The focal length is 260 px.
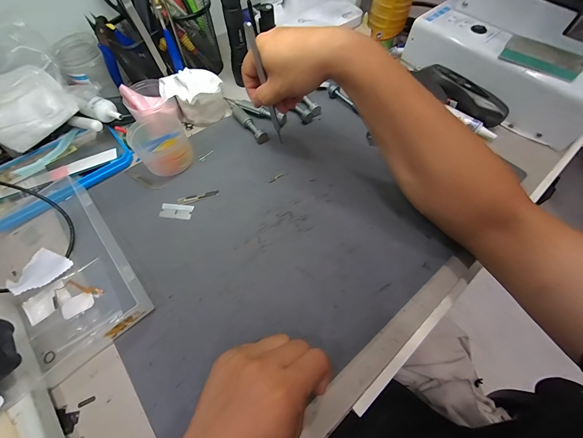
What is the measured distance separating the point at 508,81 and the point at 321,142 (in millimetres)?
271

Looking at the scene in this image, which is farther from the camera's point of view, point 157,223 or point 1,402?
point 157,223

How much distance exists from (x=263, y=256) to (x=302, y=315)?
75 mm

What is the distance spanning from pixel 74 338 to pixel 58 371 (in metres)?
0.029

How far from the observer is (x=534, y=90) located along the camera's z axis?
0.344m

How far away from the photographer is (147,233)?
300mm

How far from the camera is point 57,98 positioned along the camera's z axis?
0.332 m

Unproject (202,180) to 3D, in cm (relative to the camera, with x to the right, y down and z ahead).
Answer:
(-11.7, -5.0, 34.0)

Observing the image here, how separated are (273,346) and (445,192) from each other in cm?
20.2

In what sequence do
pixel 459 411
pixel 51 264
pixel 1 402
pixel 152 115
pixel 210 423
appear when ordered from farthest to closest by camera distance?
pixel 459 411, pixel 152 115, pixel 51 264, pixel 1 402, pixel 210 423

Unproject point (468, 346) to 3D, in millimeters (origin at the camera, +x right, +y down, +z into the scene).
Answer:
(360, 260, 528)

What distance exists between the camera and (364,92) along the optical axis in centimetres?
23.0

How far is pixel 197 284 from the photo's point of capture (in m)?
0.276

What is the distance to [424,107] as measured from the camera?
0.221 meters

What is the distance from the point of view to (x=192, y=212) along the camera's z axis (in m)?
0.316

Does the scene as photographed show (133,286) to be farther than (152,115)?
No

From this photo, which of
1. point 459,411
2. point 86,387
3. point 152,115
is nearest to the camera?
point 86,387

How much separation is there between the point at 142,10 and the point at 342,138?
0.301m

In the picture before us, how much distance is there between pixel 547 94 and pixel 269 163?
372 millimetres

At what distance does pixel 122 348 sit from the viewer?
24.7cm

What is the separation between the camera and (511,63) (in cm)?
34.8

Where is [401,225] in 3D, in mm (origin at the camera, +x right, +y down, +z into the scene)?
(130, 7, 306)

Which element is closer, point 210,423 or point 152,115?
point 210,423
